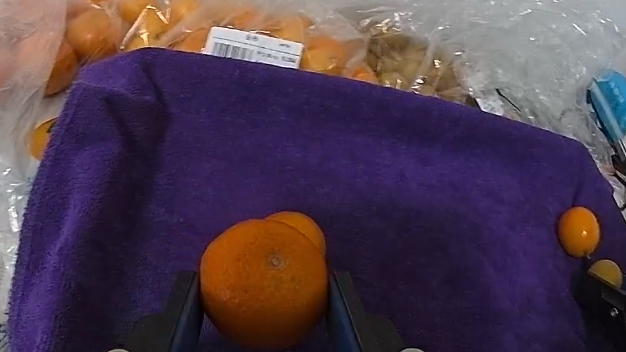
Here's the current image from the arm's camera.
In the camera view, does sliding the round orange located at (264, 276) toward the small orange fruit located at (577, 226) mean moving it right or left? right
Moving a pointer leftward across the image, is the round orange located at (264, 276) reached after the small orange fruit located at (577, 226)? yes
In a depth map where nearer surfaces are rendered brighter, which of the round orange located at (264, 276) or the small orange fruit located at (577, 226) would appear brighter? the round orange
